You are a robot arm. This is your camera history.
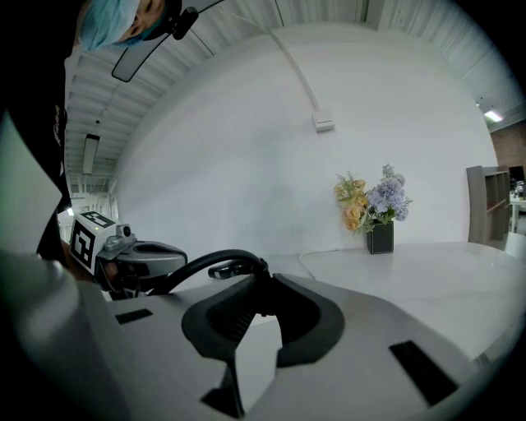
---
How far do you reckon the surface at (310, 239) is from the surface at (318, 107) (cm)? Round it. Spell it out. Sixty-five centimetres
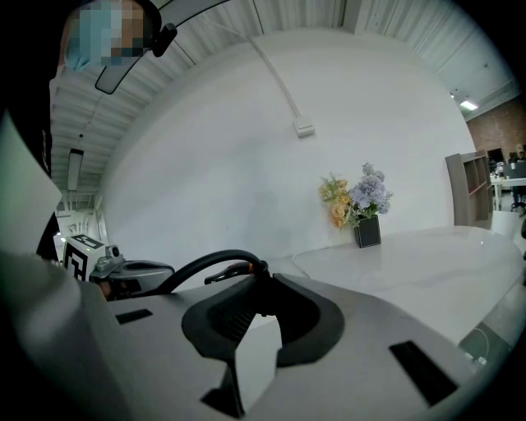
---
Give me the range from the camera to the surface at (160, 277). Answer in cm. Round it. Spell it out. Fourteen centimetres
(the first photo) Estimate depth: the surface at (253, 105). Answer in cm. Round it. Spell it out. Fifty-nine centimetres
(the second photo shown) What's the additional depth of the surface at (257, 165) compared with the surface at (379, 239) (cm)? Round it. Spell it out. Twenty-two centimetres
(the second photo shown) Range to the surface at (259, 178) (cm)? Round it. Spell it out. Sixty-one centimetres
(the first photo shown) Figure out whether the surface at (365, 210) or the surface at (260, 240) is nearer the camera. The surface at (365, 210)
